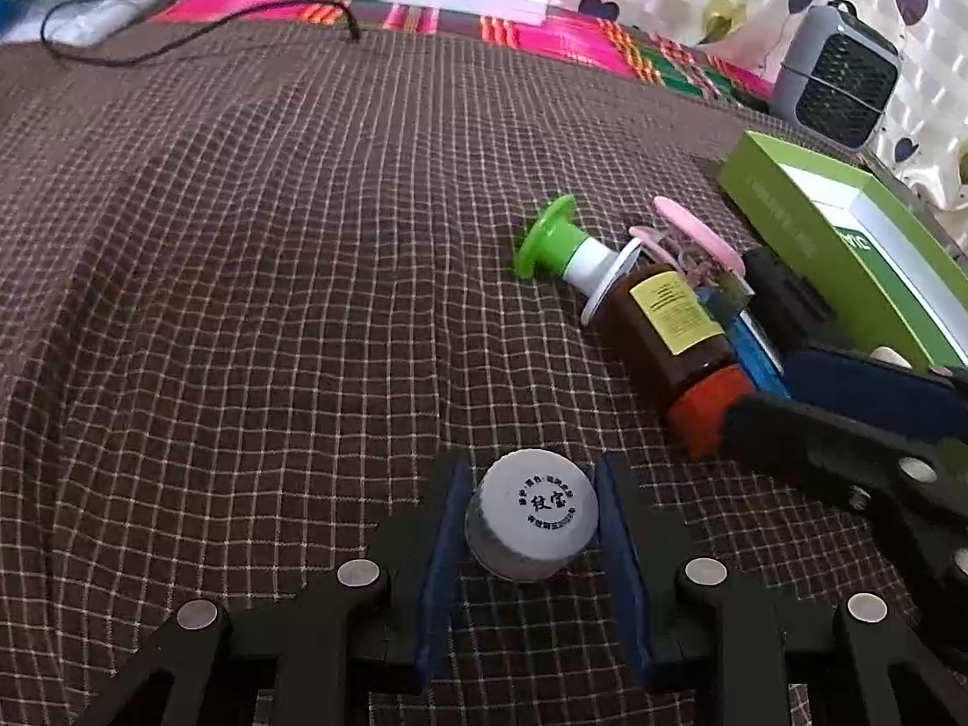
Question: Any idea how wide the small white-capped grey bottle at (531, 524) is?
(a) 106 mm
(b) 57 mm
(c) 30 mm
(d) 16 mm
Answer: (c)

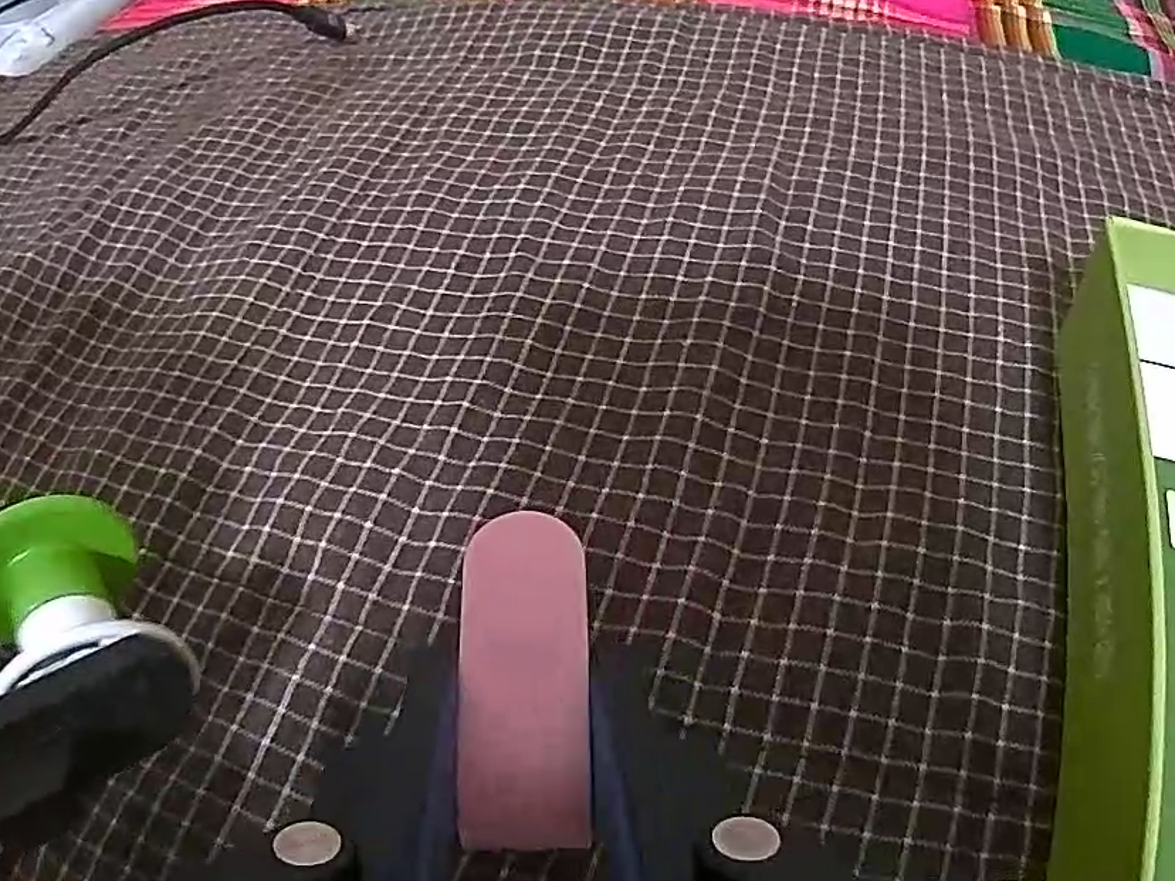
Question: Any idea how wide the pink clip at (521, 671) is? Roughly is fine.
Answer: 18 mm.

